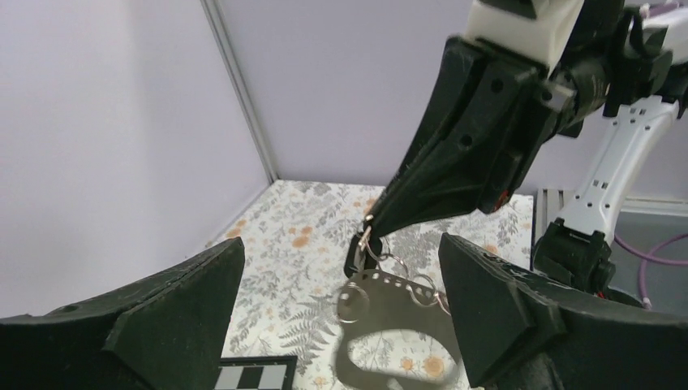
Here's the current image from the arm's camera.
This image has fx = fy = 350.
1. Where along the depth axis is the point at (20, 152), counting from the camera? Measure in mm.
551 millimeters
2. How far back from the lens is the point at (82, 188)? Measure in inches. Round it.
25 inches
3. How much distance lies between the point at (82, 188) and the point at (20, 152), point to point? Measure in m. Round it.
0.10 meters
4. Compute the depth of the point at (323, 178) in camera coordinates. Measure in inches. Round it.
40 inches
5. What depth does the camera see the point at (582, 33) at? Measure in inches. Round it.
9 inches
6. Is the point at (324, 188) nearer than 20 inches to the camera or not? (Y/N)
N
